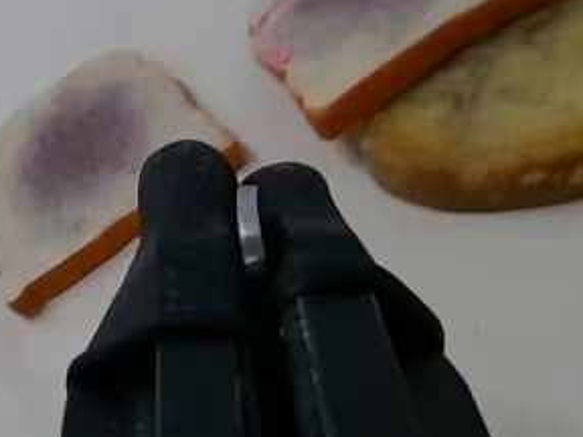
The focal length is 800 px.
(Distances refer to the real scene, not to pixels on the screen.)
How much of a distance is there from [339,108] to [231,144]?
0.182ft

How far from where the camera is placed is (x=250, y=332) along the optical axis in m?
0.069

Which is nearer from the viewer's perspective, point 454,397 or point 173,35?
point 454,397

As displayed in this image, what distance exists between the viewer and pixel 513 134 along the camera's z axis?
249mm

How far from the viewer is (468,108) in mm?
263

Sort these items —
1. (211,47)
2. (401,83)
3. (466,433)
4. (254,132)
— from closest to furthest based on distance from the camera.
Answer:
(466,433) → (401,83) → (254,132) → (211,47)

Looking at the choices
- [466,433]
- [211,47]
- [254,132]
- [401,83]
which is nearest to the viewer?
[466,433]

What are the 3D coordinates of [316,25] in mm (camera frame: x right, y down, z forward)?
(10, -75, 311)

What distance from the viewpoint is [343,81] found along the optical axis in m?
0.276

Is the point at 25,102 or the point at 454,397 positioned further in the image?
the point at 25,102

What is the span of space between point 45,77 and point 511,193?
0.940 ft

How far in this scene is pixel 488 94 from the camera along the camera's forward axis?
264mm

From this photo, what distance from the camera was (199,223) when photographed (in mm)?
82

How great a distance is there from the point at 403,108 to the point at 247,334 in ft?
0.706

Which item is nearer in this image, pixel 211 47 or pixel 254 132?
pixel 254 132

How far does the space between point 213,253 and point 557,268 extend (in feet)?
0.581

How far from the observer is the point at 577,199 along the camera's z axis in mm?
247

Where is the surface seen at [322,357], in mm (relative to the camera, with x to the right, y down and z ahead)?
(2, 11, 66)

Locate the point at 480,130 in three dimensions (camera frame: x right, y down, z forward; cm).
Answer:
(5.7, -2.7, 25.5)

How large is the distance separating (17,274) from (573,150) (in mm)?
203

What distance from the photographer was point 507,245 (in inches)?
9.69

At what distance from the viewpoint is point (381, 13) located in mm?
292

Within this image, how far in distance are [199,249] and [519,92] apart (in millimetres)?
203
